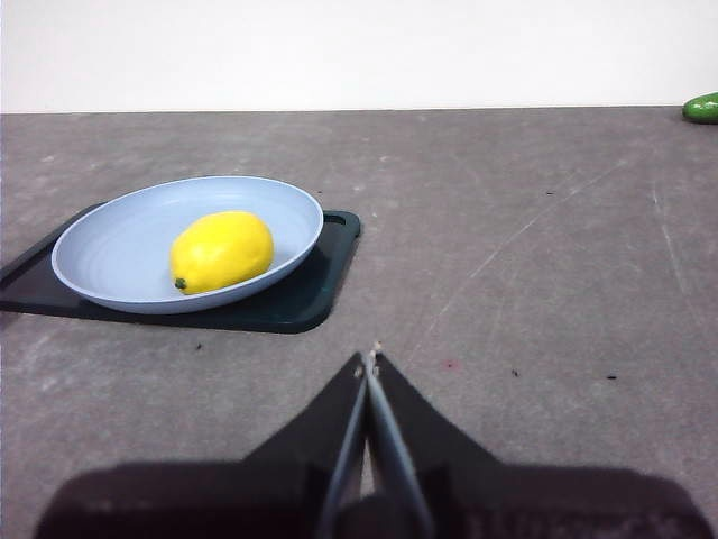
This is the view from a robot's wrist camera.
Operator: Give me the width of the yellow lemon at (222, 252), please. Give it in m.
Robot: 0.068m
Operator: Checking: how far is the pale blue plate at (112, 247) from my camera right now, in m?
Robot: 0.405m
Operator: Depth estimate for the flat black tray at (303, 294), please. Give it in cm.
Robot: 35.6cm
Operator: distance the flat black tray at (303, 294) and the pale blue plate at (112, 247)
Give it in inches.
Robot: 6.6in
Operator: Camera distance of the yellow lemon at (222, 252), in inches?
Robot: 12.8in
